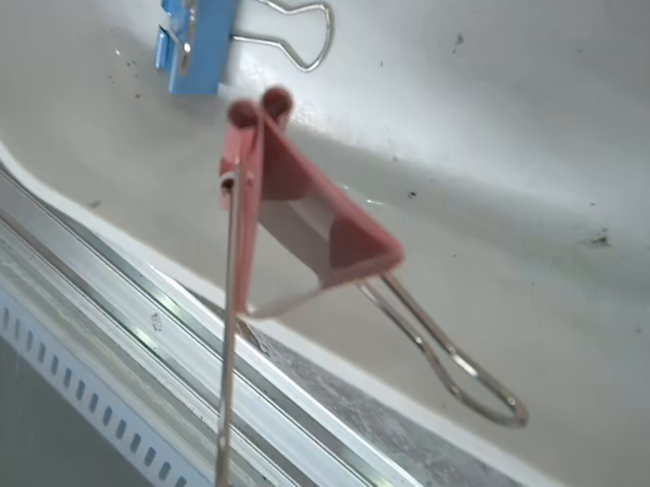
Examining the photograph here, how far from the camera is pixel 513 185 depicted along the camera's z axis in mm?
163

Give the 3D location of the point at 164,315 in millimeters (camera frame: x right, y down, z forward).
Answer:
(-79, 33, 244)

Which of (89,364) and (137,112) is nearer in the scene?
(137,112)

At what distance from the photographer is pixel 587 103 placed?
0.149 metres

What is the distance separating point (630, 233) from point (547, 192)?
0.022 meters

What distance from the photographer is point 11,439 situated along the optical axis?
348 millimetres

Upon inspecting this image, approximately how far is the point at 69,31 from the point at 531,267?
17.3cm

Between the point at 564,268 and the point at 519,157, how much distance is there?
33mm

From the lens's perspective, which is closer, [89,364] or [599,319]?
[599,319]

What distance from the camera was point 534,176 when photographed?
0.526 feet

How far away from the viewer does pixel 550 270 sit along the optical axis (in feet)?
0.553

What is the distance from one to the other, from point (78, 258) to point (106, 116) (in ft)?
0.325

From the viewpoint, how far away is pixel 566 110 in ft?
0.497

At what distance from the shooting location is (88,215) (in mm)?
150

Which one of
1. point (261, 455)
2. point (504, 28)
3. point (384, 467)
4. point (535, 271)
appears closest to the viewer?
point (504, 28)

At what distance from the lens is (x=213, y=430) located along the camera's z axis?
0.848 feet

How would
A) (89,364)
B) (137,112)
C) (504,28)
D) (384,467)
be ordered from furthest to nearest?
1. (89,364)
2. (384,467)
3. (137,112)
4. (504,28)

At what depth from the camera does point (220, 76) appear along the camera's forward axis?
178 millimetres

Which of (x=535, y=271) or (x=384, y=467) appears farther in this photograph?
(x=384, y=467)

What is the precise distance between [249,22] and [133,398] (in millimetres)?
197

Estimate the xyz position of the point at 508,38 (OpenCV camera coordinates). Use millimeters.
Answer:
(47, -52, 149)

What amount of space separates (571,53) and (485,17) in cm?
2.3

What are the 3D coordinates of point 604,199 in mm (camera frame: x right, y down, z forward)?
(72, -12, 157)
